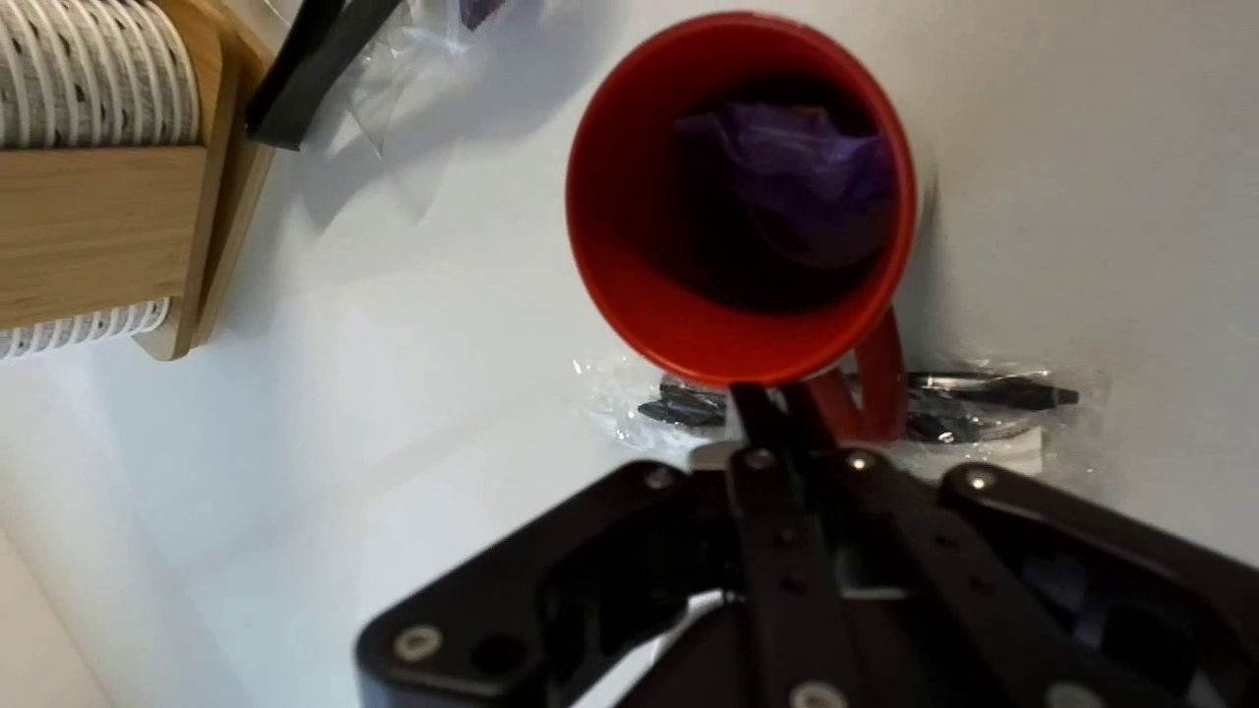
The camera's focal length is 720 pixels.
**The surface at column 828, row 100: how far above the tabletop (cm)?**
7.0 cm

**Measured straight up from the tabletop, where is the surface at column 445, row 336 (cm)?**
0.0 cm

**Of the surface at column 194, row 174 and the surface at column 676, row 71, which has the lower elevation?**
the surface at column 194, row 174

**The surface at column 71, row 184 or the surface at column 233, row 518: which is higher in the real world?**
the surface at column 71, row 184

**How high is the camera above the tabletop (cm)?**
27.2 cm

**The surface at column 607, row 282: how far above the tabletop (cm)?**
10.5 cm

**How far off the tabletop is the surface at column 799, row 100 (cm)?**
7.0 cm

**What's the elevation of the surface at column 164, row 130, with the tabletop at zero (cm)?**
5.1 cm

